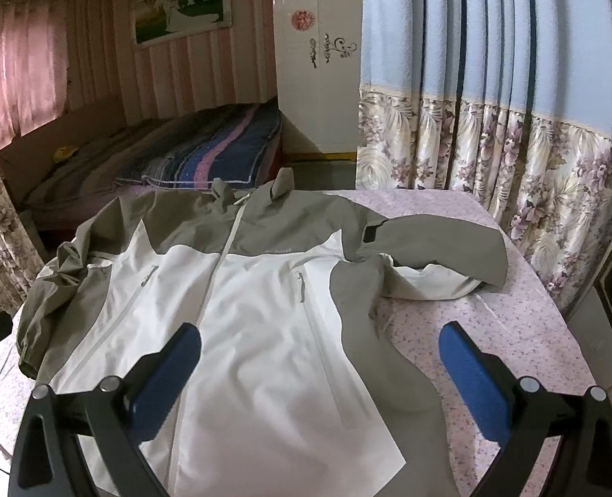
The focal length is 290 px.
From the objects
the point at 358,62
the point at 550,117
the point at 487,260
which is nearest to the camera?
the point at 487,260

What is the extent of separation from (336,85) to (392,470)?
270.0 cm

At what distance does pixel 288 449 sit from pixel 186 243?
369mm

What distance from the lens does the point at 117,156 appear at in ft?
5.926

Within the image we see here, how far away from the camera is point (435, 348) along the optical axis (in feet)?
1.041

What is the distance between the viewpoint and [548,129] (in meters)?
0.457

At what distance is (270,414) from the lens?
25.3 centimetres

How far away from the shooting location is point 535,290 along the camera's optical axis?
1.184 ft

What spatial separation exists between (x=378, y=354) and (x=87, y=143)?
11.271 ft

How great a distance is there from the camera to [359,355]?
10.91 inches

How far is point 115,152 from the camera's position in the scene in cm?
191.7

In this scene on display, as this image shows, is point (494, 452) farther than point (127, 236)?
No

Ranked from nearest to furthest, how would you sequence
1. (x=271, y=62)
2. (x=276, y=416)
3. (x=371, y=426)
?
(x=371, y=426), (x=276, y=416), (x=271, y=62)

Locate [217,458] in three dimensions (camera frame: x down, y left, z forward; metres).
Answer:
(0.201, 0.087, 0.213)

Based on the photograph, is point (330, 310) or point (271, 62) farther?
point (271, 62)

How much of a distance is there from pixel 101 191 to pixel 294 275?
1682 mm

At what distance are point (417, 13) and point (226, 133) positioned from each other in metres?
1.695

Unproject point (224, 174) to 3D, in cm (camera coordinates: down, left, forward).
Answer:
(-37.7, 42.3, 141.1)

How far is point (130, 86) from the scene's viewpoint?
2704mm

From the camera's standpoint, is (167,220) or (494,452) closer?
(494,452)

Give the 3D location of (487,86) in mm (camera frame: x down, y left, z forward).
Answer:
(-366, -409, 482)

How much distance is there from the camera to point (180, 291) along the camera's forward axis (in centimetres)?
38.8

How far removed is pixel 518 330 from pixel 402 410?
0.228 meters
